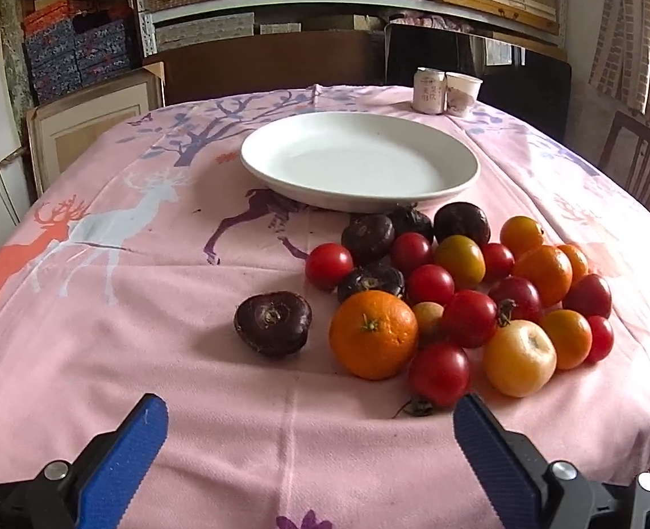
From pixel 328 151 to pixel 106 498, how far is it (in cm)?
41.8

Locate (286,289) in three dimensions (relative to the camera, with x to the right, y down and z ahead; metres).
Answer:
(-0.026, 0.017, 0.238)

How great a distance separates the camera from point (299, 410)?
0.519 ft

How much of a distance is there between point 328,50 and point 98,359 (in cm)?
137.0

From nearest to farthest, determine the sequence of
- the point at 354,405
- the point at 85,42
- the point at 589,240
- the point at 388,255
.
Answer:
the point at 354,405 < the point at 388,255 < the point at 589,240 < the point at 85,42

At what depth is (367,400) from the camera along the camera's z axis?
0.535 ft

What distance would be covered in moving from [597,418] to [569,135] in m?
1.832

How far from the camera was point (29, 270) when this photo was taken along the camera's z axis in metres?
0.246

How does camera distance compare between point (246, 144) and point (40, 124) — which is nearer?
point (246, 144)

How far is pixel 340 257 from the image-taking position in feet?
0.754

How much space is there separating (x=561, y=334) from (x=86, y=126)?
61.46 inches

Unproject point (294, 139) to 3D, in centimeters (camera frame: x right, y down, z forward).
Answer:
(-3.8, -15.9, 42.5)

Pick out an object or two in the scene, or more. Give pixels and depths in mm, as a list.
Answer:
- empty white plate [361,162]: 401 mm
- yellow fruit [520,358]: 151 mm

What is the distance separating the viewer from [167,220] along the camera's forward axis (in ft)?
1.029

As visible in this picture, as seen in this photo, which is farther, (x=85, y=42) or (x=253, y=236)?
(x=85, y=42)

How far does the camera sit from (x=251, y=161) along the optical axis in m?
0.348

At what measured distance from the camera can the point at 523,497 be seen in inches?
2.27

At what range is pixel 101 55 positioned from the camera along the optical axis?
3.525ft
